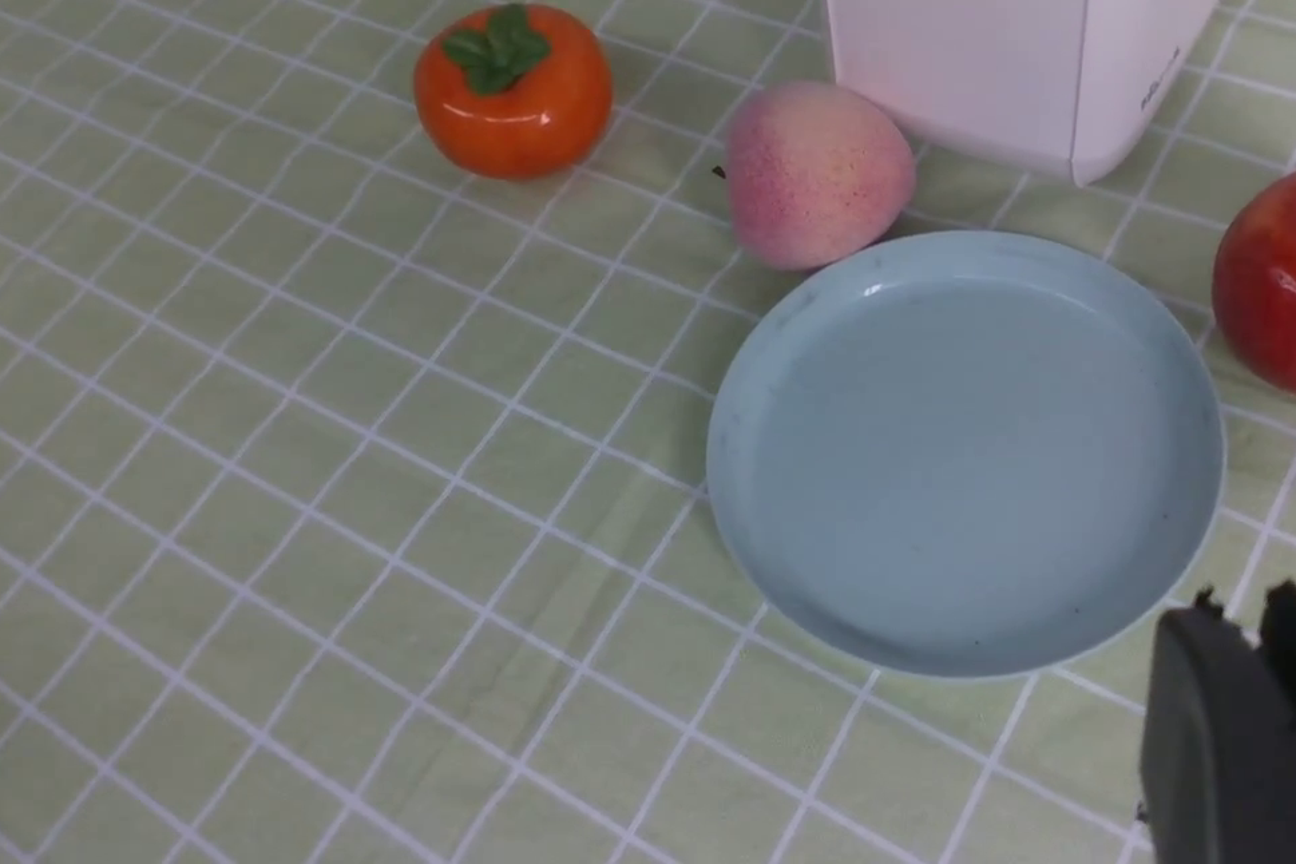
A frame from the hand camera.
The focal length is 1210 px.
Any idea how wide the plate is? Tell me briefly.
Edge to edge, the plate spans 0.188 m.
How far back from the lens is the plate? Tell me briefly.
The distance from the camera to the plate is 0.459 m.
